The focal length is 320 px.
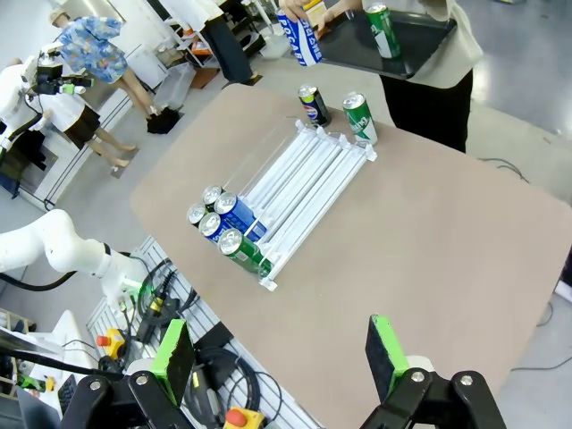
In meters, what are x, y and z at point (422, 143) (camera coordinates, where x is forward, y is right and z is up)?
(0.667, 0.300, 0.179)

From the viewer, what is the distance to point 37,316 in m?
2.83

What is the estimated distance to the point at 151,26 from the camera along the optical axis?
3700 mm

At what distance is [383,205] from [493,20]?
2578mm

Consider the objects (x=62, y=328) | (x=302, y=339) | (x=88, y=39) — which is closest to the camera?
(x=302, y=339)

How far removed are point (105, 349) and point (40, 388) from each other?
0.45 m

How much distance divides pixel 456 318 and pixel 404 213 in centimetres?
23.0

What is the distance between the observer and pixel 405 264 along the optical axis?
1.865 ft

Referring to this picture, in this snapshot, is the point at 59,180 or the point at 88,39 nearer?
the point at 88,39

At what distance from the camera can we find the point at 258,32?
9.849 ft

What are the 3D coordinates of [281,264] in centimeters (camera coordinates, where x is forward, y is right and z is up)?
(67.4, -1.3, -8.6)

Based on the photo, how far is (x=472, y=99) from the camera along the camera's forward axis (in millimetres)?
1682

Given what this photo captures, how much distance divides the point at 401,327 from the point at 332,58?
2.155ft

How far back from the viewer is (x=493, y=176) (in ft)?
1.84

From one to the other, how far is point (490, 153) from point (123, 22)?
14.667 ft

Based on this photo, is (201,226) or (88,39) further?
(88,39)

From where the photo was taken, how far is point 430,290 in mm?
526

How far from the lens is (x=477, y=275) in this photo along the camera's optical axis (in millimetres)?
498

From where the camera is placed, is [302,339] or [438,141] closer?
[302,339]

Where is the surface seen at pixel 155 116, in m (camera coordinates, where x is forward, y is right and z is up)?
(3.022, -1.353, 1.097)

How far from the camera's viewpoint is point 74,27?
6.558 feet

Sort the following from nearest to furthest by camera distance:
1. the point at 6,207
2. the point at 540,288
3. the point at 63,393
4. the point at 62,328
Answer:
the point at 540,288, the point at 63,393, the point at 62,328, the point at 6,207

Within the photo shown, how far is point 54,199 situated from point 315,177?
174.16 inches
